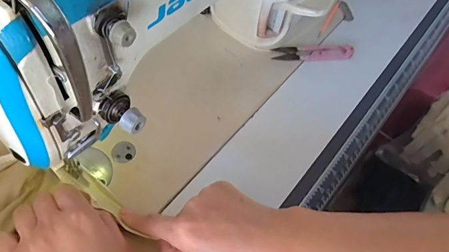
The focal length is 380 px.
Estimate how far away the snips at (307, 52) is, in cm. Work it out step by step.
Edge pixels: (272, 57), (353, 53)
Physical size ≈ 10.3 cm
Size in the image = √((353 - 272)² + (57 - 53)²) = 81 px
Depth = focal length · physical size / size in the image = 380 · 10.3 / 81 = 48.3 cm
